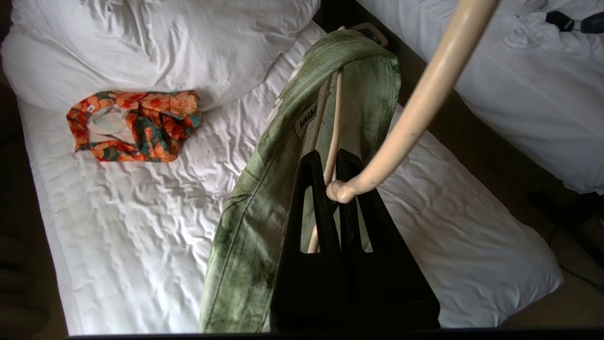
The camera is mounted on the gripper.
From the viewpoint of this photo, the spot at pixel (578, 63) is 1.09 metres away.
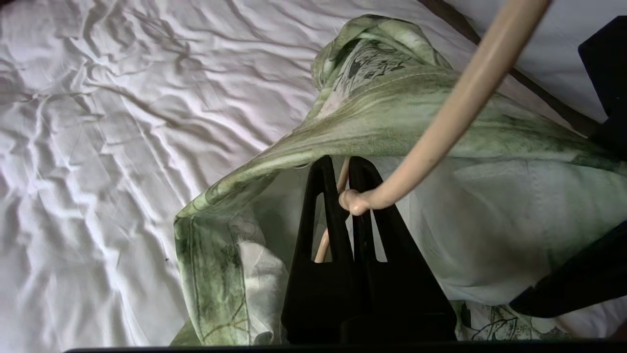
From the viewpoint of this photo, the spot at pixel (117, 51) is 0.53 metres away.
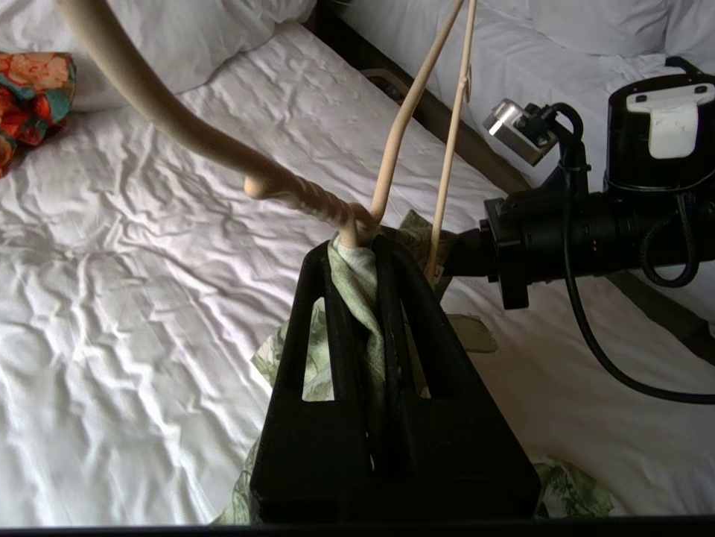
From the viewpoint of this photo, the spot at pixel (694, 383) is 0.65 metres away.
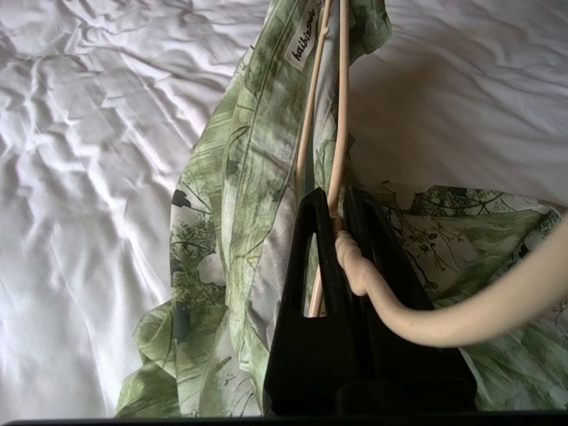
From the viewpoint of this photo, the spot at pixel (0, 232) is 0.39 metres away.
